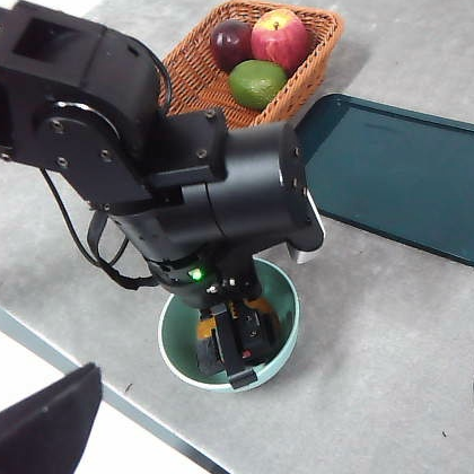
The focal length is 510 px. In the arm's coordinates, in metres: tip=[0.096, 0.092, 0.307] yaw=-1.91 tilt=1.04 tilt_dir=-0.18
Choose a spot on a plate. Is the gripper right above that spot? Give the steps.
Plate: at (420, 178)
Where the gripper would land: below the picture
Offset right in the picture ~ 0.067 m
Offset up in the picture ~ 0.328 m
Picture right, in the arm's axes = (cos(yaw), sin(yaw)) = (cos(-1.91), sin(-1.91)) = (-0.333, -0.943)
Picture up, in the arm's axes = (-sin(yaw), cos(yaw)) = (0.943, -0.333)
Move = offset right * picture right + offset up * picture up = 0.067 * (-0.333, -0.943) + 0.328 * (0.943, -0.333) = (0.287, -0.172) m
Goal = tip + move = (0.096, 0.092) + (0.287, -0.172) = (0.383, -0.080) m
Distance to move = sqrt(0.287**2 + (-0.172)**2) = 0.335 m
Lined up (within 0.02 m)? 0.335 >= 0.02, so no
